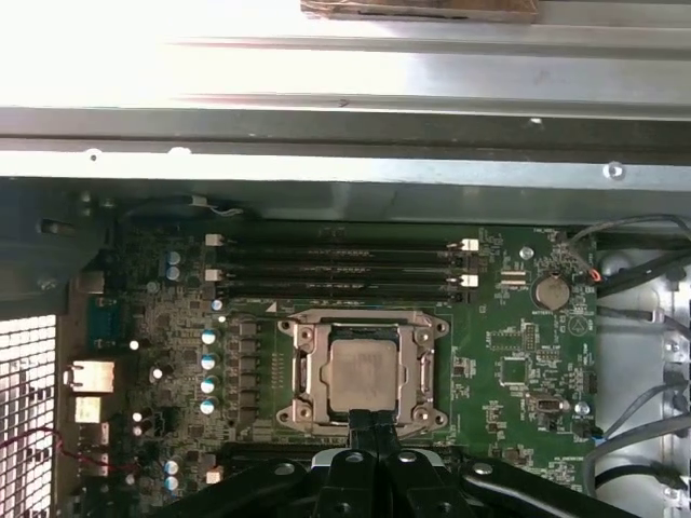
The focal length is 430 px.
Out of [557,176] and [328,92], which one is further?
[328,92]

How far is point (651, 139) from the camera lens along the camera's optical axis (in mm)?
113

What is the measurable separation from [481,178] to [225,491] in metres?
0.099

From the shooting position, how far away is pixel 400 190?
182mm

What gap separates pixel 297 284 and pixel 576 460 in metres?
0.201

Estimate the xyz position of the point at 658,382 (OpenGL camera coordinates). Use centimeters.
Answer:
(20.4, -7.7, -27.4)

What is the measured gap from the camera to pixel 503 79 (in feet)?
0.942

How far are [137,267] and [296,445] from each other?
0.474 feet

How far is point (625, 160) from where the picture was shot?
0.372ft

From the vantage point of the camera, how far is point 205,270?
0.260m

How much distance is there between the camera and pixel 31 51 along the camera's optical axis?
28.6cm

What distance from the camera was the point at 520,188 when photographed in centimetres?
11.7

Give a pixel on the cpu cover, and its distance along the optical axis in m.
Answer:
[419,366], 0.254 m

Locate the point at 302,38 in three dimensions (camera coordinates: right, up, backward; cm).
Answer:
(-2.7, 15.3, -28.9)

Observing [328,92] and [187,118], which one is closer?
[187,118]

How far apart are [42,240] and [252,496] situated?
144 mm

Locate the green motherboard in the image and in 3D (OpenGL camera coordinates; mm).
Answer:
(517,355), at (107, -56, -260)

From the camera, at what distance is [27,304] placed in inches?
7.91

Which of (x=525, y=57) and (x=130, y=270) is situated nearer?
(x=130, y=270)
